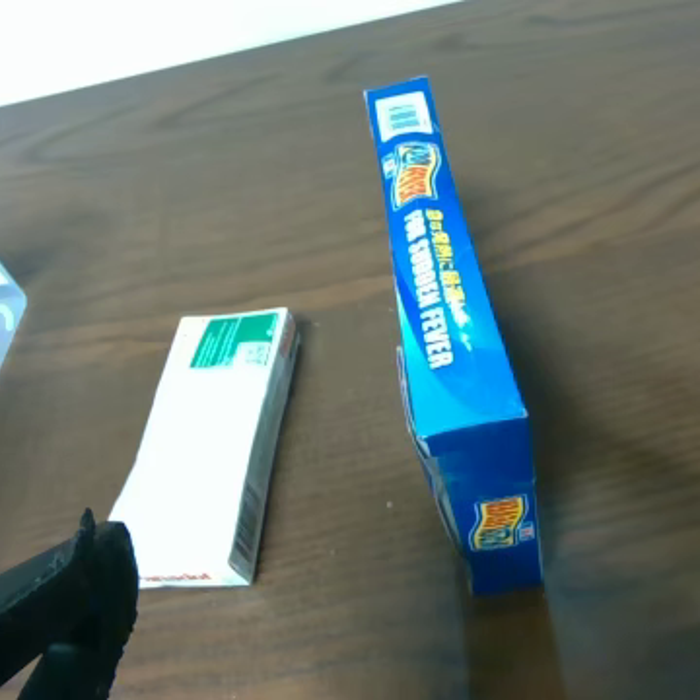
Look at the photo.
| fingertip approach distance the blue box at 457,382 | 2 inches |
